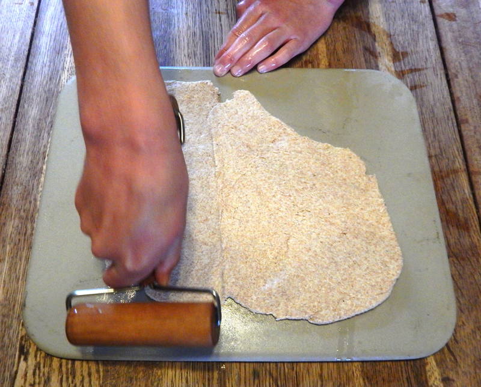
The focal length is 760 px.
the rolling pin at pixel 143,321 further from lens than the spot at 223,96 No.
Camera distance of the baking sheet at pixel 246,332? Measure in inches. Close to 24.6 in.
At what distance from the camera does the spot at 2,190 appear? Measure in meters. Depth: 0.700 m.
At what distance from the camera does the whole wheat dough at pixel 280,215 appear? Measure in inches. Around 26.1 in.
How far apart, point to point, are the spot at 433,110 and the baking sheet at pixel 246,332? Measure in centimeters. Looks like 30.4 cm.
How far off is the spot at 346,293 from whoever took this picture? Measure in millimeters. Close to 633 mm.
